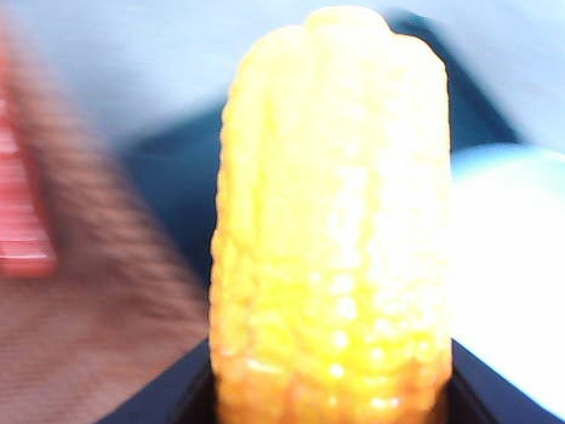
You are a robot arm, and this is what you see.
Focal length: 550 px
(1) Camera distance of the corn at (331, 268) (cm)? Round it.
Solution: 8 cm
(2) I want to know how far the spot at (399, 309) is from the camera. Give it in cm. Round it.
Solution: 9 cm
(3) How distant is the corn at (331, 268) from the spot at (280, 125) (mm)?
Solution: 25 mm
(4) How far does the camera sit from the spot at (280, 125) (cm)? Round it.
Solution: 9 cm
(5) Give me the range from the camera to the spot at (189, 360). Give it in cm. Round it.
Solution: 11 cm
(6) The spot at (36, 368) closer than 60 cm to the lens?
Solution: Yes
